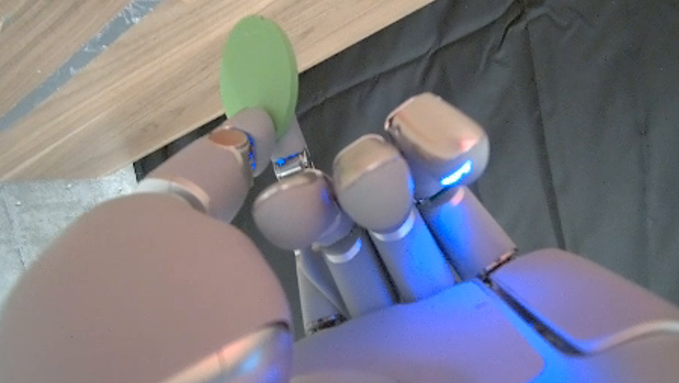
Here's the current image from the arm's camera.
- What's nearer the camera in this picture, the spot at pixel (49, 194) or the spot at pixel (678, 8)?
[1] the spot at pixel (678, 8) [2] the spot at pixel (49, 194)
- 1
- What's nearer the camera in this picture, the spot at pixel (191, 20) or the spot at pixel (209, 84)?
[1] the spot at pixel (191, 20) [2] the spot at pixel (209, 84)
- 1
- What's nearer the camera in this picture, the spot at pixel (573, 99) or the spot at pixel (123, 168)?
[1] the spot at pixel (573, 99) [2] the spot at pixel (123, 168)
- 1
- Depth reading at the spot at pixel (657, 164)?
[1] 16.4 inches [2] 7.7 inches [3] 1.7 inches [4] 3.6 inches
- 1
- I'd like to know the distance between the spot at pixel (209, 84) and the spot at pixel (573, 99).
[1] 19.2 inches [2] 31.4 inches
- 1
